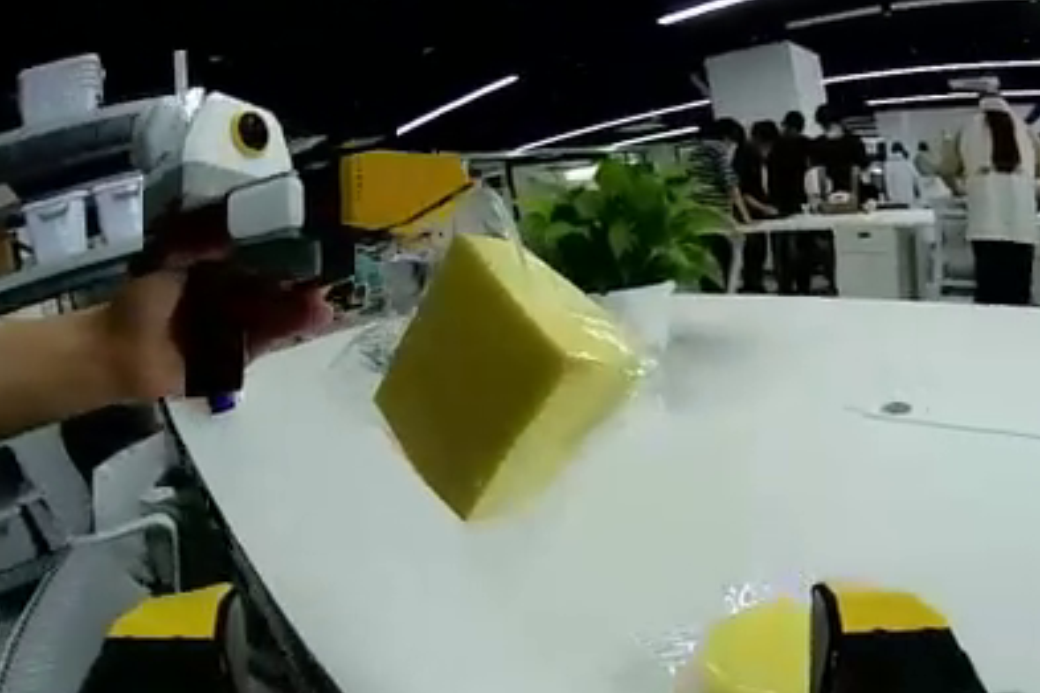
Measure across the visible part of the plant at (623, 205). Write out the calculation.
Real size ≈ 18.8 cm
Opposite edges: (620, 161), (630, 285)
Apparent size = √((630 - 620)² + (285 - 161)²) = 124 px
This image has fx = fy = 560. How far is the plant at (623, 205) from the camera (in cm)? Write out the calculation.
Distance = focal length × real size / apparent size = 560 × 18.8 / 124 = 84.9 cm
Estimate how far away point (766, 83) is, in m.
4.985
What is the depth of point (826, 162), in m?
3.643
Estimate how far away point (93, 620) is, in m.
0.191
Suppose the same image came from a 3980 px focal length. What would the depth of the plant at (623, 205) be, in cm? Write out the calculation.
Distance = focal length × real size / apparent size = 3980 × 18.8 / 124 = 603.4 cm
